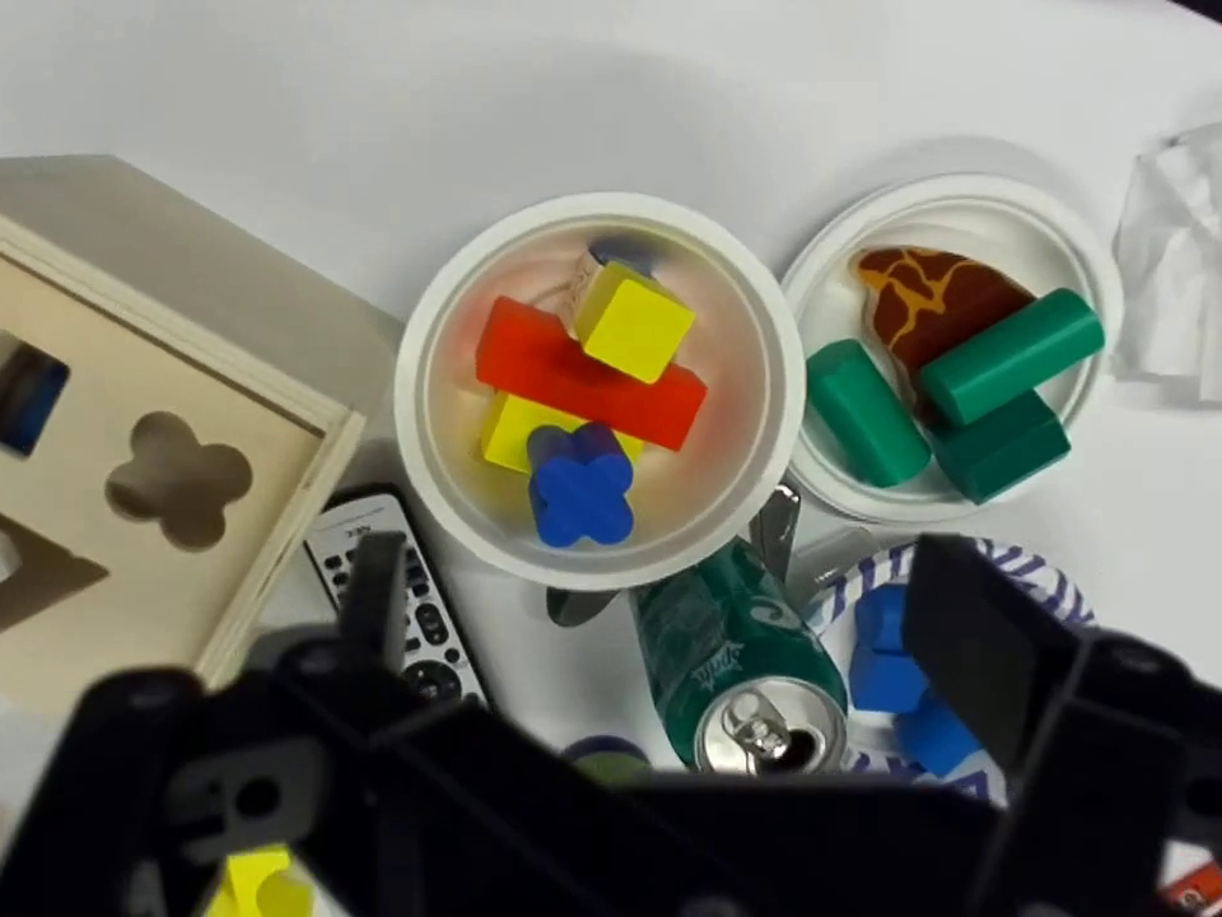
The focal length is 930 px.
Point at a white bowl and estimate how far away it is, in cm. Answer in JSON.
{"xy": [700, 492], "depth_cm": 37.9}
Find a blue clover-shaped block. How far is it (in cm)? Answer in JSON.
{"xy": [581, 482], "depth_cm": 33.9}
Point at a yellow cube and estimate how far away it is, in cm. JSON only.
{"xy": [632, 320], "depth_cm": 32.8}
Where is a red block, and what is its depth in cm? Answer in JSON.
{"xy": [536, 364], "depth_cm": 36.5}
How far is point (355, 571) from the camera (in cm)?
14.1
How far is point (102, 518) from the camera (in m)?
0.286
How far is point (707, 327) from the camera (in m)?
0.379
